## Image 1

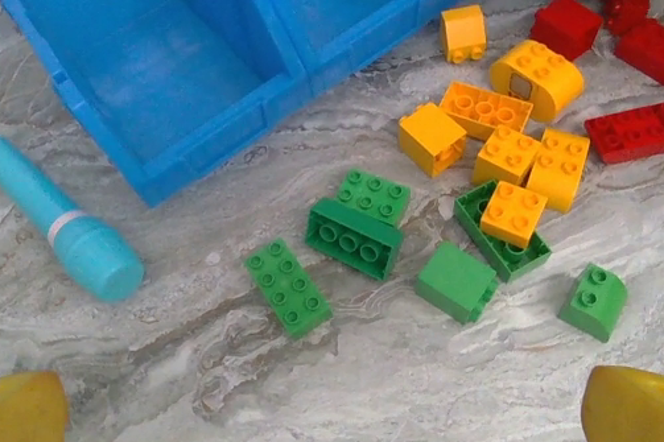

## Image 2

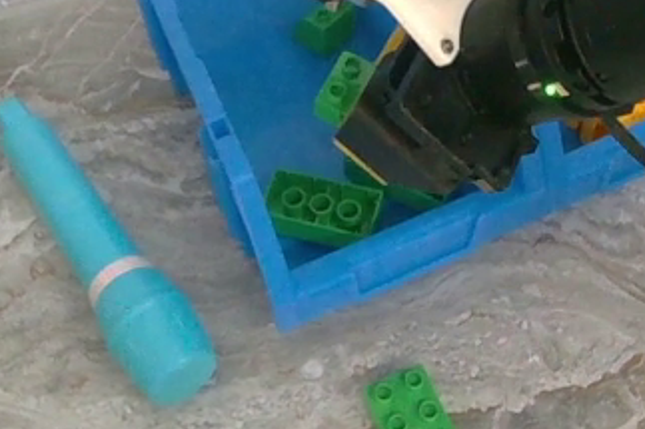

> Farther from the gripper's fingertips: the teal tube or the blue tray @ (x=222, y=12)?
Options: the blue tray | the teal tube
the blue tray
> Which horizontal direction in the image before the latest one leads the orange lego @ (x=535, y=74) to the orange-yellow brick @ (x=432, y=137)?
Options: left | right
left
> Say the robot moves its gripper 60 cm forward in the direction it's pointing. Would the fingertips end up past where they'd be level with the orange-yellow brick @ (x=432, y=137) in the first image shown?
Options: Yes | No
Yes
